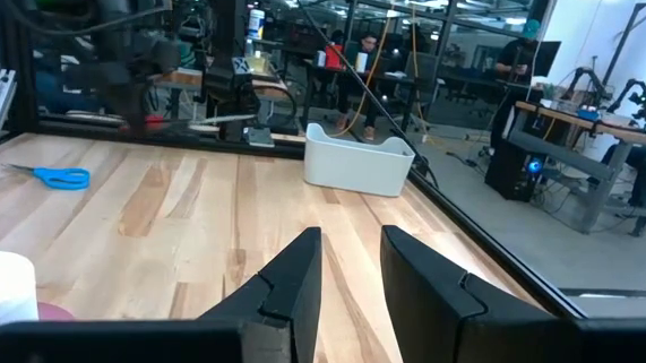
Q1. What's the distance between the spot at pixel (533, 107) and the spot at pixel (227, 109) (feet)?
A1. ~11.3 ft

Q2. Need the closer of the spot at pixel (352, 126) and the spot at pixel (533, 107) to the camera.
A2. The spot at pixel (533, 107)

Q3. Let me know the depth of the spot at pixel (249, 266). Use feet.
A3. ~1.3 ft

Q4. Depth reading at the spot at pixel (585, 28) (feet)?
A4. ~12.4 ft

